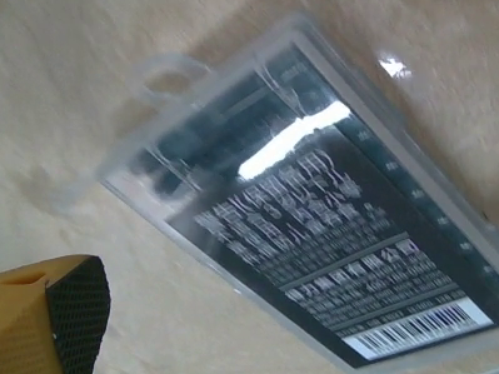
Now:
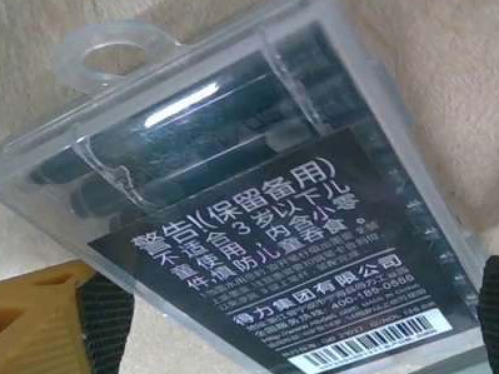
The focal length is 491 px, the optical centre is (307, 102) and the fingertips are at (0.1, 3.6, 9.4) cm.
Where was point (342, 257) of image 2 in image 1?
[362, 240]
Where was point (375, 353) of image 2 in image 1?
[423, 342]
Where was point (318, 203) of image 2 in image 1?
[327, 189]
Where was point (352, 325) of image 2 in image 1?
[390, 309]
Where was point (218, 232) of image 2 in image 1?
[254, 213]
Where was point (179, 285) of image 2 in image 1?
[237, 260]
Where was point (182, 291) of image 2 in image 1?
[240, 265]
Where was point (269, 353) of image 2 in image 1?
[325, 331]
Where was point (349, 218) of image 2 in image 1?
[357, 203]
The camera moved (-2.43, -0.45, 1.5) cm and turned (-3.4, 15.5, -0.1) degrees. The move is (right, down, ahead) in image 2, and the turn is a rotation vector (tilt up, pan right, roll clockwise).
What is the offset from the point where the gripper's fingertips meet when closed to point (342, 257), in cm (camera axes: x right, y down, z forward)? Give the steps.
Same point in image 1: (362, 240)
Lens distortion: small
Without the rotation = (362, 240) rotated by (3.4, -15.5, 0.1) degrees = (228, 210)
Disparity in x = 228 - 342 = -114 px
Pixels from centre = 228 - 307 = -79 px
Depth = (focal length · move right - pixels from centre · move ahead) / disparity = (491 · (-2.43) - (-79) · 1.5) / (-114) = (-1193.13 - (-118.5)) / (-114) = -1074.63 / (-114) = 9.4 cm
Right of the camera = (x - centre x) · depth / focal length = (342 - 307) · 9.4 / 491 = 0.7 cm
Down from the camera = (y - centre y) · depth / focal length = (257 - 102) · 9.4 / 491 = 3.0 cm
Offset = (right, down, depth) - fingertips = (0.7, 3.0, 9.4) - (0.1, 3.6, 9.4) = (0.6, -0.6, 0.0) cm
If I closed now, would that point be between the fingertips? yes
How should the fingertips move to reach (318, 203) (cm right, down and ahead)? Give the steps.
Same point in image 1: (327, 189)
Lens distortion: small
Without the rotation = (327, 189) rotated by (3.4, -15.5, 0.1) degrees = (192, 161)
Disparity in x = 192 - 318 = -126 px
Pixels from centre = 192 - 307 = -115 px
Depth = (focal length · move right - pixels from centre · move ahead) / disparity = (491 · (-2.43) - (-115) · 1.5) / (-126) = (-1193.13 - (-172.5)) / (-126) = -1020.63 / (-126) = 8.1 cm
Right of the camera = (x - centre x) · depth / focal length = (318 - 307) · 8.1 / 491 = 0.2 cm
Down from the camera = (y - centre y) · depth / focal length = (203 - 102) · 8.1 / 491 = 1.7 cm
Offset = (right, down, depth) - fingertips = (0.2, 1.7, 8.1) - (0.1, 3.6, 9.4) = (0.1, -1.9, -1.3) cm
If I closed now, would that point be between the fingertips? no
